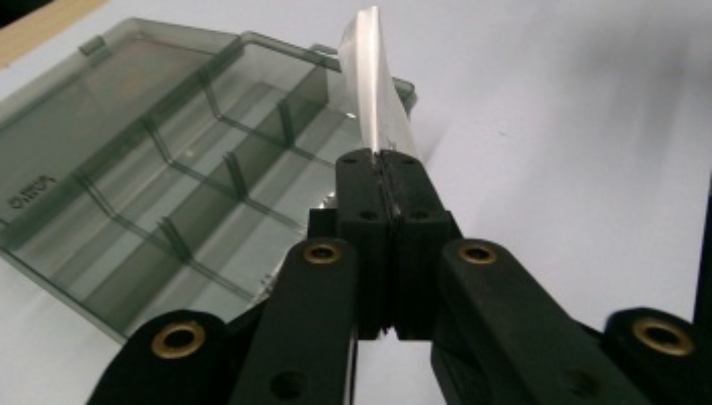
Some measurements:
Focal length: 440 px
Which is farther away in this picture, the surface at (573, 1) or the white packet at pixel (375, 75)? The surface at (573, 1) is the more distant one.
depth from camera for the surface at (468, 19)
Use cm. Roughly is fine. Looks like 38 cm.
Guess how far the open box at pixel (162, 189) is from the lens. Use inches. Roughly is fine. The depth is 11 in.
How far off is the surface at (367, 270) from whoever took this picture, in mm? Its depth is about 85 mm.
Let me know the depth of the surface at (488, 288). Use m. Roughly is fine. Roughly 0.07 m.
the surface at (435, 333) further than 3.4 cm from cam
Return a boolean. true
